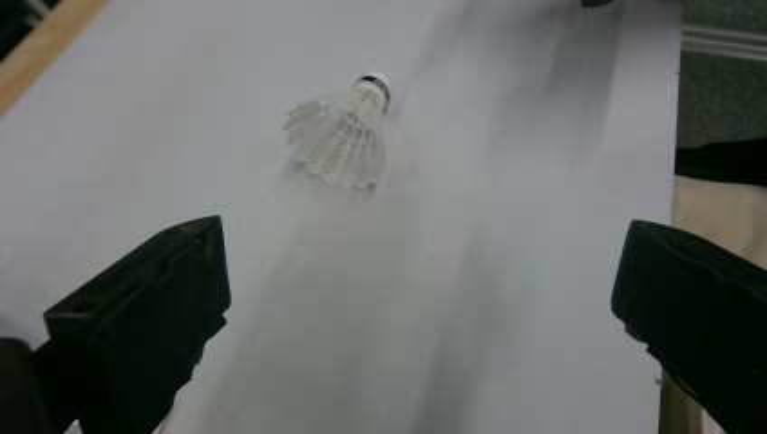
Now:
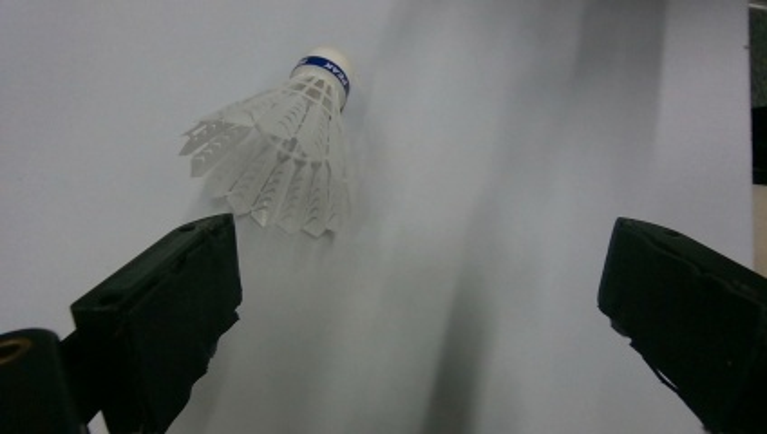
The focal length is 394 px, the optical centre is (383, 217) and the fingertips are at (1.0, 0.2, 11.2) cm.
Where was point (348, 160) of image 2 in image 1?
[386, 143]
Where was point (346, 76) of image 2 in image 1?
[387, 88]
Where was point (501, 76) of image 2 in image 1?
[496, 89]
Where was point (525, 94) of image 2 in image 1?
[512, 103]
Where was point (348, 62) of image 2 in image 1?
[389, 79]
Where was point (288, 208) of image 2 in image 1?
[344, 173]
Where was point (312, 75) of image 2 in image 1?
[365, 87]
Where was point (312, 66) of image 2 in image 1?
[366, 81]
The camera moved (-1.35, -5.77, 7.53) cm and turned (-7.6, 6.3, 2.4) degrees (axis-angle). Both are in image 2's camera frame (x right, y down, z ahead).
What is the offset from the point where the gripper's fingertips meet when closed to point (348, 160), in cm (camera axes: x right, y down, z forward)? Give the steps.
Same point in image 1: (386, 143)
Lens distortion: small
With the camera's turn undone = (386, 143) rotated by (7.6, -6.3, -2.4) degrees = (337, 87)
Parallax in y = 87 - 160 = -73 px
Pixels from centre = 87 - 217 = -130 px
Depth = (focal length * move down - pixels from centre * move ahead) / parallax = (394 * (-5.77) - (-130) * 7.53) / (-73) = (-2273.38 - (-978.9)) / (-73) = -1294.48 / (-73) = 17.7 cm
Right of the camera = (x - centre x) * depth / focal length = (348 - 383) * 17.7 / 394 = -1.6 cm
Down from the camera = (y - centre y) * depth / focal length = (160 - 217) * 17.7 / 394 = -2.6 cm
Offset = (right, down, depth) - fingertips = (-1.6, -2.6, 17.7) - (1.0, 0.2, 11.2) = (-2.6, -2.8, 6.5) cm
Would the fingertips close on that exact spot? no
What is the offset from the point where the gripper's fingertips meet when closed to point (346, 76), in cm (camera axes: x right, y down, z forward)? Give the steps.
Same point in image 1: (387, 88)
Lens distortion: small
With the camera's turn undone = (387, 88) rotated by (7.6, -6.3, -2.4) degrees = (336, 27)
Parallax in y = 27 - 76 = -49 px
Pixels from centre = 27 - 217 = -190 px
Depth = (focal length * move down - pixels from centre * move ahead) / parallax = (394 * (-5.77) - (-190) * 7.53) / (-49) = (-2273.38 - (-1430.7)) / (-49) = -842.68 / (-49) = 17.2 cm
Right of the camera = (x - centre x) * depth / focal length = (346 - 383) * 17.2 / 394 = -1.6 cm
Down from the camera = (y - centre y) * depth / focal length = (76 - 217) * 17.2 / 394 = -6.2 cm
Offset = (right, down, depth) - fingertips = (-1.6, -6.2, 17.2) - (1.0, 0.2, 11.2) = (-2.6, -6.4, 6.0) cm
Would the fingertips close on that exact spot? no
